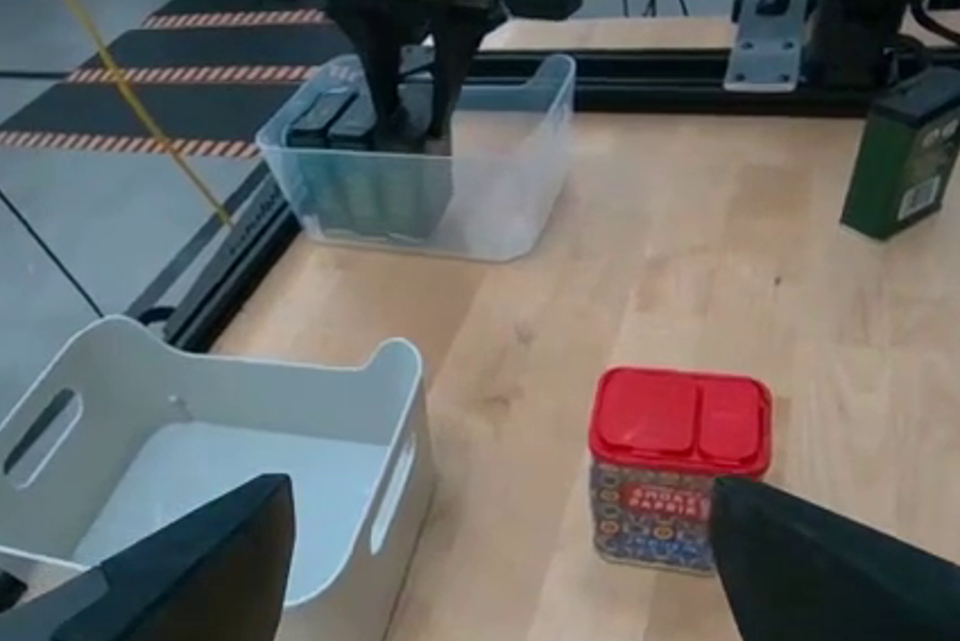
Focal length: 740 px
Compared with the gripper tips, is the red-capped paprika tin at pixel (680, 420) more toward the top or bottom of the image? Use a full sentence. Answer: The red-capped paprika tin at pixel (680, 420) is nearer the top of the image than the gripper tips.
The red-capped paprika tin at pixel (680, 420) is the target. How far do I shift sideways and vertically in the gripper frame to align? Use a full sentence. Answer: To line the gripper up with the red-capped paprika tin at pixel (680, 420) in its own frame, it should move 8.3 centimetres right and 5.0 centimetres down.
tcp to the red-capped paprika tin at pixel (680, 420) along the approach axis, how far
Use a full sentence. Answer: Along the gripper's pointing direction, the red-capped paprika tin at pixel (680, 420) lies ahead of the fingertips by 16.0 centimetres.
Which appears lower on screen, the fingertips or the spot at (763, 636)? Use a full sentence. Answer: In the camera image, the spot at (763, 636) appears lower than the fingertips.
